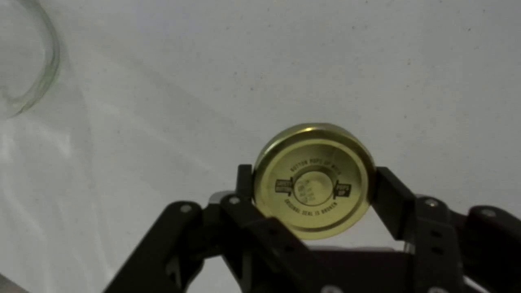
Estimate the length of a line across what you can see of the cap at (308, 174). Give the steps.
Physical size: about 6.7 cm
Edge pixels: (265, 145), (365, 213)
Size in pixels = sqrt((365 - 265)^2 + (213 - 145)^2) = 121 px
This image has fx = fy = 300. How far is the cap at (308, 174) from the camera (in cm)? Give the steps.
Distance = focal length * physical size / size in pixels = 300 * 6.7 / 121 = 16.6 cm
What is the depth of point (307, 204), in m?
0.16
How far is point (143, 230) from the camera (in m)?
0.25
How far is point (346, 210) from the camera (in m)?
0.17
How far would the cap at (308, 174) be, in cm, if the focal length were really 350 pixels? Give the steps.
Distance = focal length * physical size / size in pixels = 350 * 6.7 / 121 = 19.4 cm
